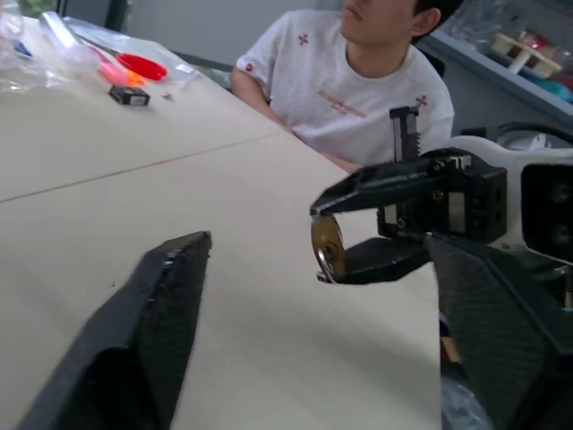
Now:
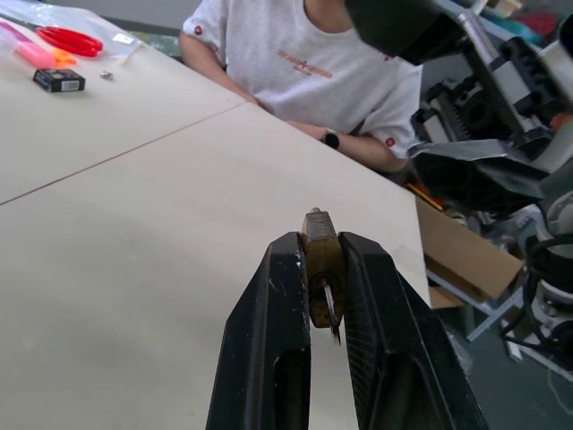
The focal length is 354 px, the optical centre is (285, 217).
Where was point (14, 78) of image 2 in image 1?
[94, 90]
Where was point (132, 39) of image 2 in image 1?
[192, 70]
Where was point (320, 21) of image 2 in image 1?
[359, 67]
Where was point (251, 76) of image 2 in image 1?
[291, 111]
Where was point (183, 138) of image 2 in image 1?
[226, 154]
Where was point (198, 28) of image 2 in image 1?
[249, 65]
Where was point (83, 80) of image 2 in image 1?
[148, 97]
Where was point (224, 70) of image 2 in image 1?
[268, 103]
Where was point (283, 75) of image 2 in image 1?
[321, 112]
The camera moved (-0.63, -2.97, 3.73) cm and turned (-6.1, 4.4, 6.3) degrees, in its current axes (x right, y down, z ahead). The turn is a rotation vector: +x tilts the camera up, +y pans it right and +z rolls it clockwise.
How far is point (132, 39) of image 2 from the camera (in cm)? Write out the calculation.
Same point in image 1: (192, 70)
Lens distortion: small
Corrected for the turn = (192, 70) rotated by (6.1, -4.4, -6.3) degrees = (137, 33)
Shift in y = 33 - 39 = -6 px, too small to triangulate
Depth by eye: about 61.4 cm
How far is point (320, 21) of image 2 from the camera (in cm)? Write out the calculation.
Same point in image 1: (359, 67)
Lens distortion: small
Corrected for the turn = (359, 67) rotated by (6.1, -4.4, -6.3) degrees = (315, 16)
Shift in x = 315 - 320 = -5 px, too small to triangulate
Depth by eye: about 71.1 cm
